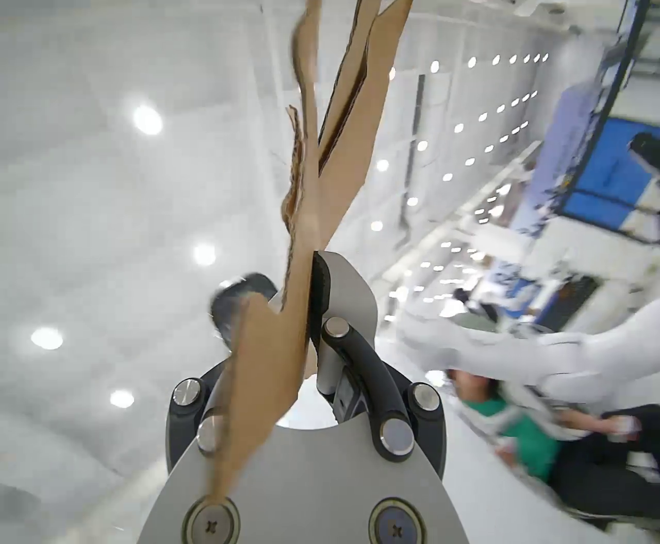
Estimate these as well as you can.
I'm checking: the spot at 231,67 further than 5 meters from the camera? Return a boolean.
False
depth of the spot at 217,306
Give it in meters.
0.507 meters
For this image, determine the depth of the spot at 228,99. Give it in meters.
2.766 meters
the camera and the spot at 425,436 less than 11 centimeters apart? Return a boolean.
True
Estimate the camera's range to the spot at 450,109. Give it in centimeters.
420.4 centimeters
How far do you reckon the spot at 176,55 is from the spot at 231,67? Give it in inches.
21.8 inches
